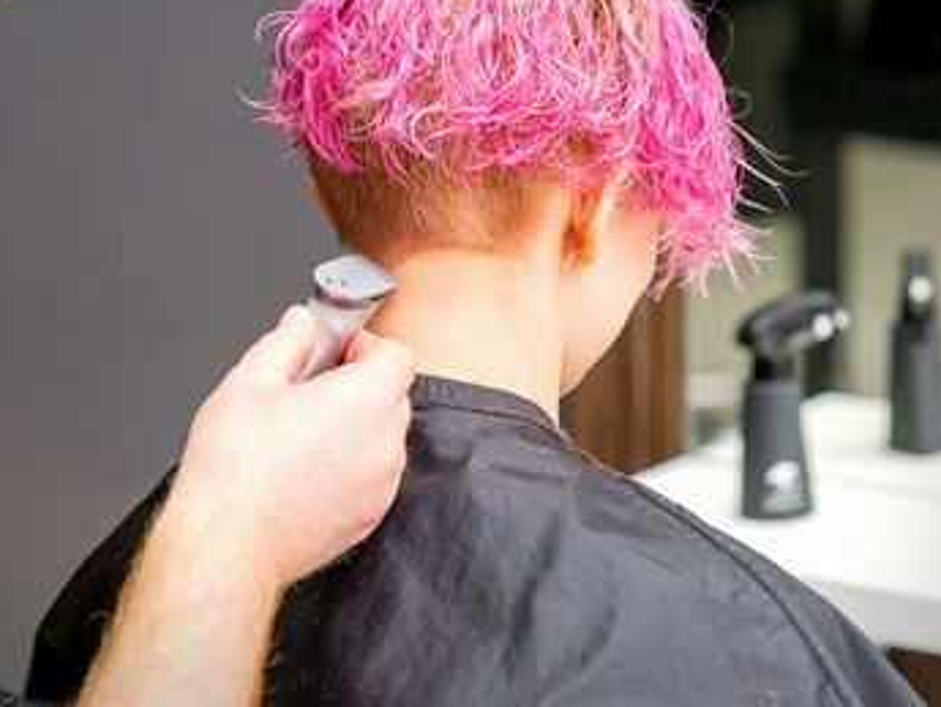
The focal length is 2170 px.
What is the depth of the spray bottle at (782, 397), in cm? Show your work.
Endpoints: (792, 291), (792, 518)
True size ≈ 25.0 cm
Apparent size = 518 - 291 = 227 px
Depth = focal length × true size / apparent size = 2170 × 25.0 / 227 = 239.0 cm
